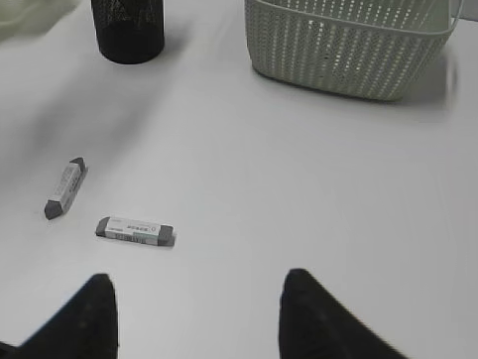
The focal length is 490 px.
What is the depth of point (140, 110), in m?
0.481
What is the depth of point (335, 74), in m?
0.476
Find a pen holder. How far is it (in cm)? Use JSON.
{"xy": [126, 23], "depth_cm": 49.9}
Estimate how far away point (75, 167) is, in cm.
41.5
